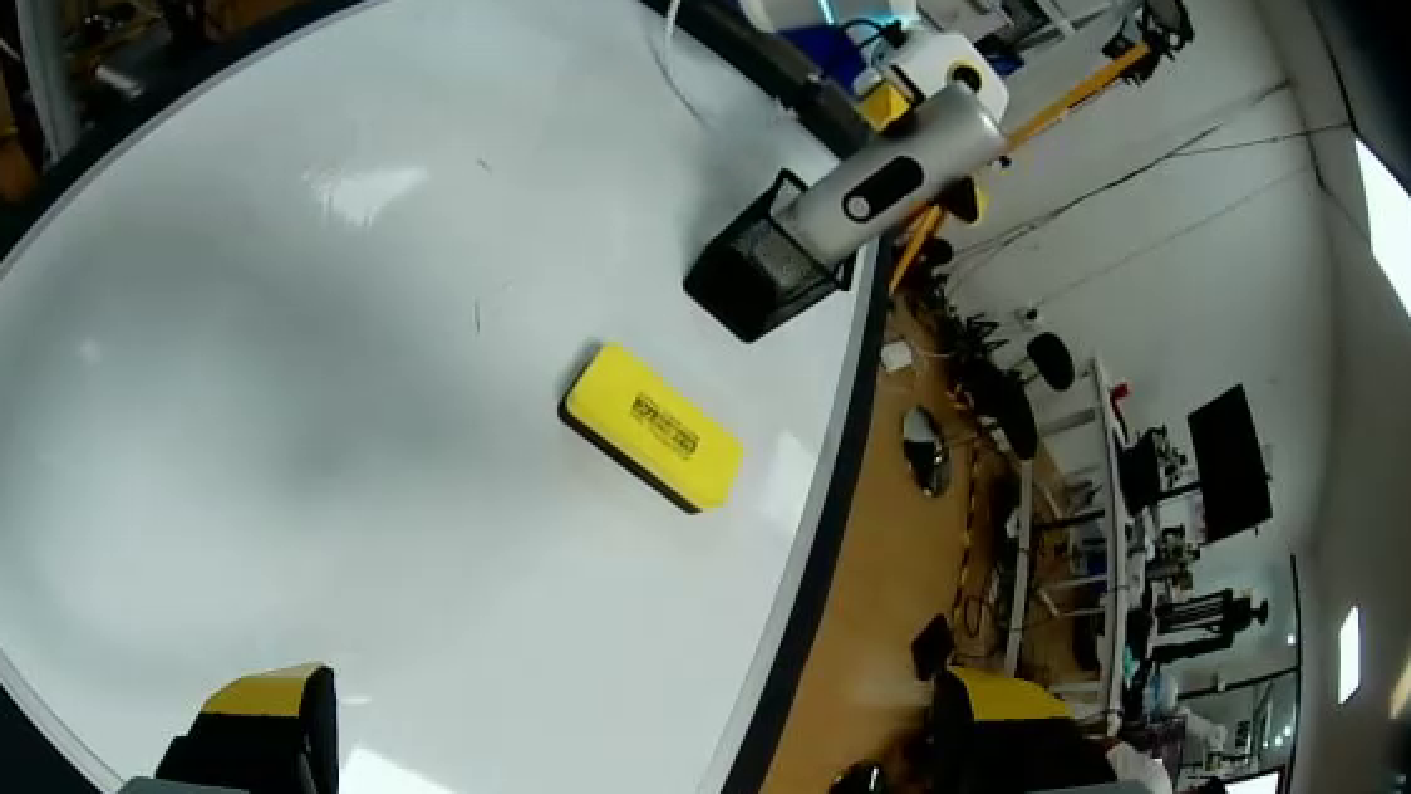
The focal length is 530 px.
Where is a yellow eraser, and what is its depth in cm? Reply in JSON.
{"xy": [618, 400], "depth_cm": 29.0}
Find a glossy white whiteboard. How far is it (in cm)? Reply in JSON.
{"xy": [234, 430], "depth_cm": 20.9}
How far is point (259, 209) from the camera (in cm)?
23.7
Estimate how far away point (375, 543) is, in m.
0.233
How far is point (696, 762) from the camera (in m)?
0.278
